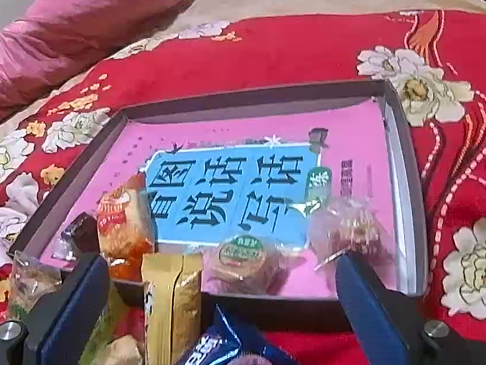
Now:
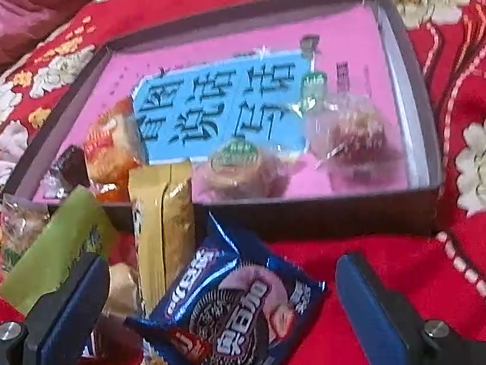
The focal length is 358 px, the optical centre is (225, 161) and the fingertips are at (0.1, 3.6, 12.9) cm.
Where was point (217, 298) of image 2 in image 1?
out of view
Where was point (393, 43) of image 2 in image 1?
[396, 144]
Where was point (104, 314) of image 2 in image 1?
out of view
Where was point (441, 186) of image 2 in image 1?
[427, 288]
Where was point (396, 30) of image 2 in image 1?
[400, 130]
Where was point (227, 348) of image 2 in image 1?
out of view
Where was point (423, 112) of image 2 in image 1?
[418, 218]
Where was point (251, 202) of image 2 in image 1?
[254, 297]
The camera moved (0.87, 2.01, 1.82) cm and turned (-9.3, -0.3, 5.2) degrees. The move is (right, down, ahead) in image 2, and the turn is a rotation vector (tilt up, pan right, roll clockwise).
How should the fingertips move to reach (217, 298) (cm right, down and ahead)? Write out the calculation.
Match in image 1: out of view, so can't triangulate
Depth ≈ 13.3 cm
Right of the camera ≈ -0.3 cm
Down from the camera ≈ 5.4 cm
From the fingertips = (right, down, depth) - fingertips = (-0.3, 5.4, 13.3) - (0.1, 3.6, 12.9) = (-0.4, 1.8, 0.4) cm
If I closed now, would that point be between the fingertips? maybe
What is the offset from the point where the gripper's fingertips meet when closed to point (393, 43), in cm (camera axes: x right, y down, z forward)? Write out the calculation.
Match in image 1: (396, 144)
Lens distortion: too large to triangulate
Depth ≈ 23.5 cm
Right of the camera ≈ 12.5 cm
Down from the camera ≈ -8.7 cm
From the fingertips = (right, down, depth) - fingertips = (12.5, -8.7, 23.5) - (0.1, 3.6, 12.9) = (12.4, -12.3, 10.6) cm
If I closed now, would that point be between the fingertips? no
